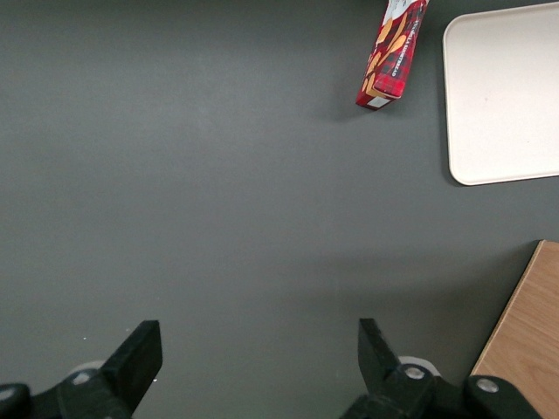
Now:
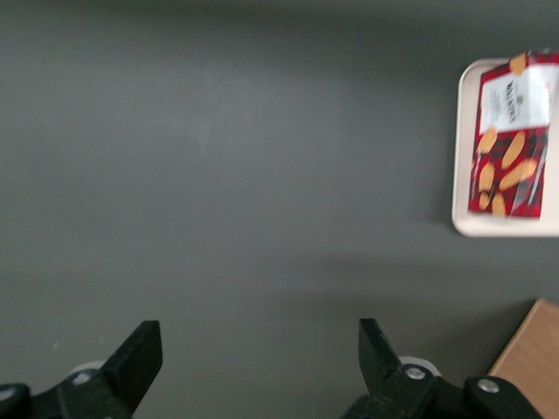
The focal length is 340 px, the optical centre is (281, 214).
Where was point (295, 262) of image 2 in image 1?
[305, 230]
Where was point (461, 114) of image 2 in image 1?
[448, 69]
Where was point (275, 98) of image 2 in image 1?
[268, 74]
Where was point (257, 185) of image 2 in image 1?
[260, 161]
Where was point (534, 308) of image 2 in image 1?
[539, 247]
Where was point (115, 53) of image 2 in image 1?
[110, 50]
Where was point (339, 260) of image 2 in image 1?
[347, 224]
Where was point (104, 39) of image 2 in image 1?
[98, 37]
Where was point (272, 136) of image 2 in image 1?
[269, 112]
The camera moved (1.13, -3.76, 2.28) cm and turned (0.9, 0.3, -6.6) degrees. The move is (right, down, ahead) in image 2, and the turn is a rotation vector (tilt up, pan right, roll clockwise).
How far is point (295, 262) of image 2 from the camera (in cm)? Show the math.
In image 1: (305, 230)
Lens distortion: small
With the camera's turn undone = (305, 230) rotated by (-0.9, -0.3, 6.6) degrees = (301, 238)
Parallax in y = 238 - 262 = -24 px
Pixels from centre = 238 - 214 = 24 px
Depth = (focal length * move down - pixels from centre * move ahead) / parallax = (340 * (-3.76) - 24 * 2.28) / (-24) = (-1278.4 - 54.72) / (-24) = -1333.12 / (-24) = 55.5 cm
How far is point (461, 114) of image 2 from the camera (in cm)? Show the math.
In image 1: (448, 69)
Lens distortion: small
With the camera's turn undone = (448, 69) rotated by (-0.9, -0.3, 6.6) degrees = (460, 95)
Parallax in y = 95 - 114 = -19 px
Pixels from centre = 95 - 214 = -119 px
Depth = (focal length * move down - pixels from centre * move ahead) / parallax = (340 * (-3.76) - (-119) * 2.28) / (-19) = (-1278.4 - (-271.32)) / (-19) = -1007.08 / (-19) = 53.0 cm
